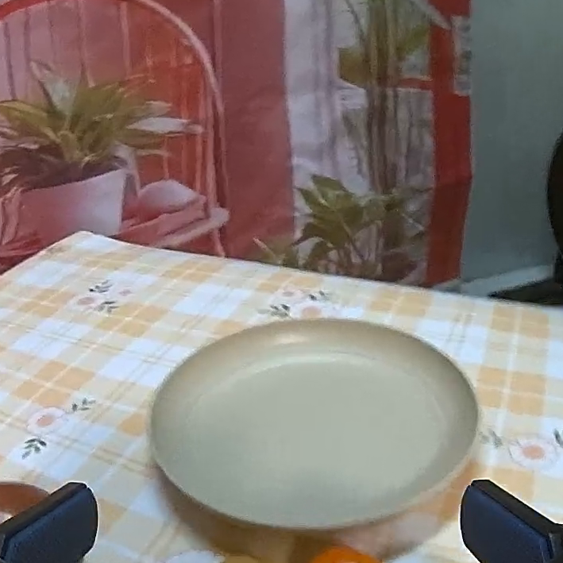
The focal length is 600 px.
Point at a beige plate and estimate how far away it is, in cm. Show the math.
Pixel: (312, 425)
Edge pixels: (150, 434), (479, 415)
Size in pixels = sqrt((479 - 150)^2 + (434 - 415)^2) = 330 px
Actual size ≈ 19.4 cm
Depth = focal length * actual size / size in pixels = 600 * 19.4 / 330 = 35.3 cm
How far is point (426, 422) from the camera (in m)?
0.359
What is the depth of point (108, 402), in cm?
40.7
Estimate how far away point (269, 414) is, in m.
0.378
